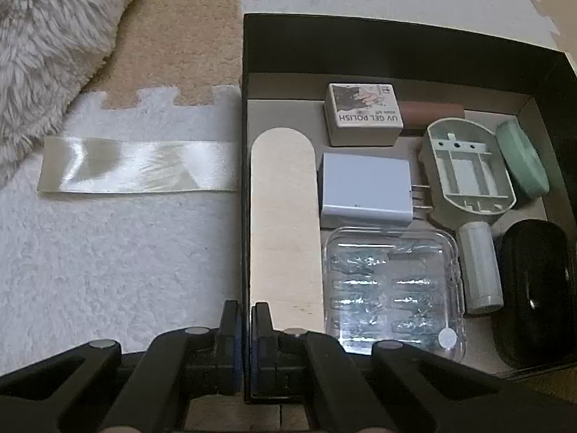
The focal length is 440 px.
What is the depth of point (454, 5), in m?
0.31
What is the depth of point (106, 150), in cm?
22.9
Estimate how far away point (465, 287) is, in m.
0.20
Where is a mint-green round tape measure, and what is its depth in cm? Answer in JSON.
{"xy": [523, 159], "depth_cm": 20.6}
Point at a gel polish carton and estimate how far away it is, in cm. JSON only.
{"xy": [363, 121], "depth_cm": 22.6}
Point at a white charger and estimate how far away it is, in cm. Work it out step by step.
Position in the image: (366, 191)
Endpoints: (364, 155), (366, 226)
Size in the image = √((366 - 364)² + (226 - 155)²) = 71 px
Actual size ≈ 3.6 cm
Distance = focal length × actual size / size in the image = 440 × 3.6 / 71 = 22.3 cm
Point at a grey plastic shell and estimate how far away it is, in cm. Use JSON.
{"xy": [467, 167], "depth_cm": 22.2}
